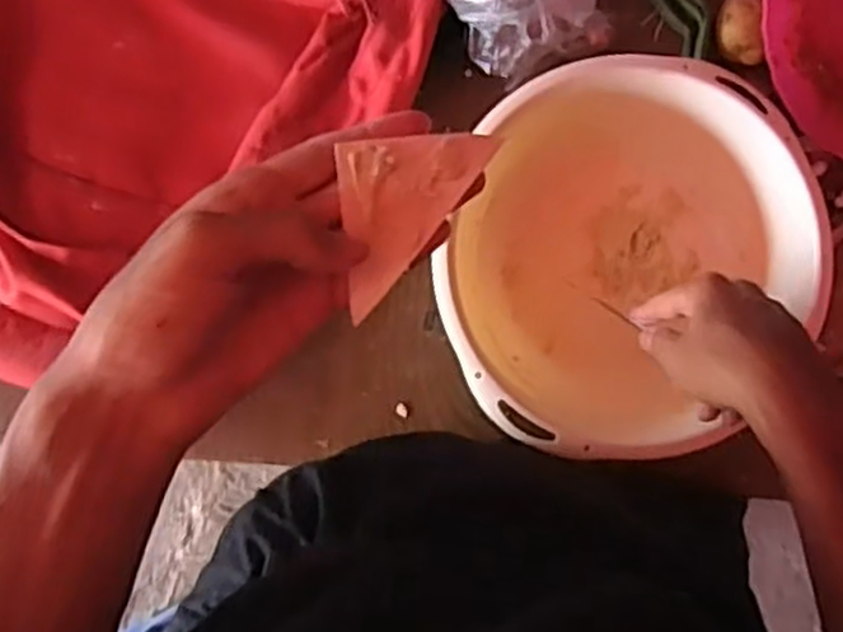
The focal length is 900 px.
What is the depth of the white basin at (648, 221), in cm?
60.4
